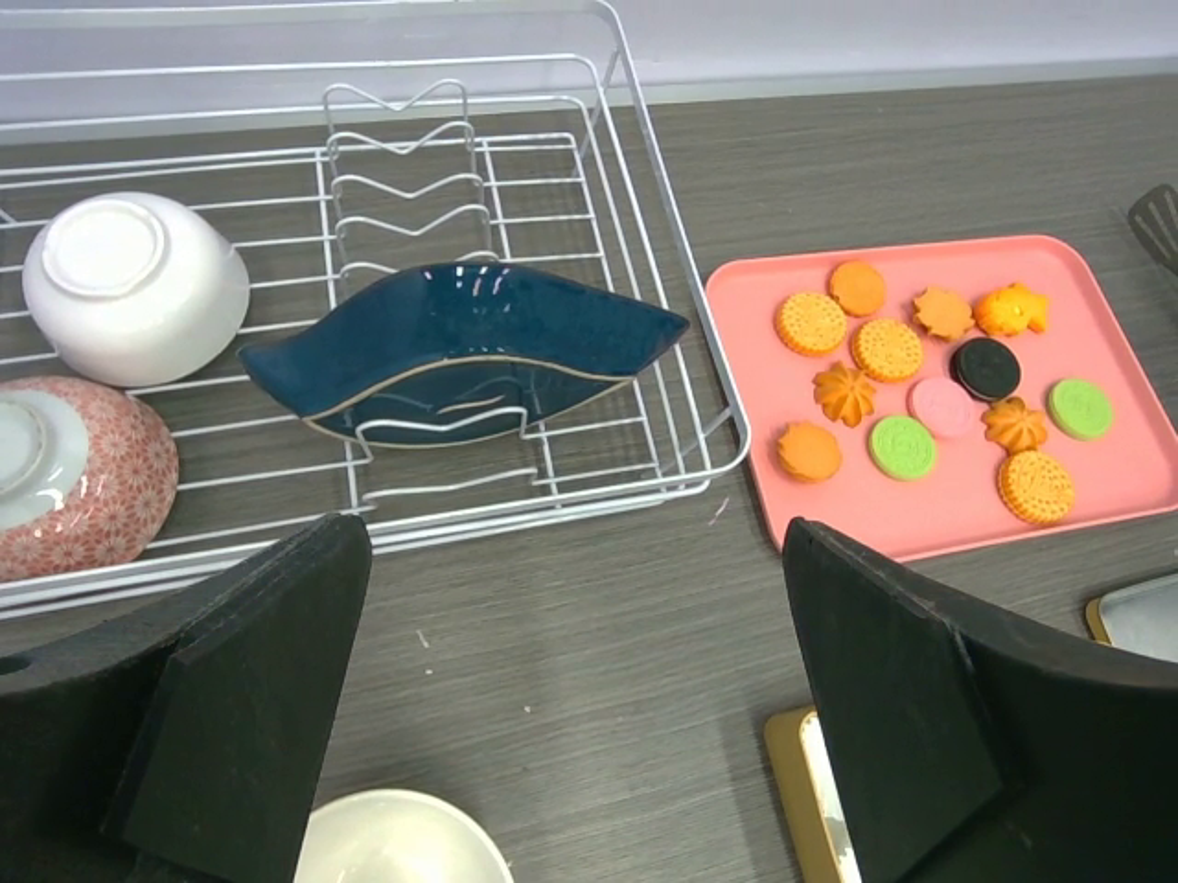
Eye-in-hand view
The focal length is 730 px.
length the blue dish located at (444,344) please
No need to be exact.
About 21 centimetres
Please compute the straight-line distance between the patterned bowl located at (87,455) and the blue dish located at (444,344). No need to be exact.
About 18 centimetres
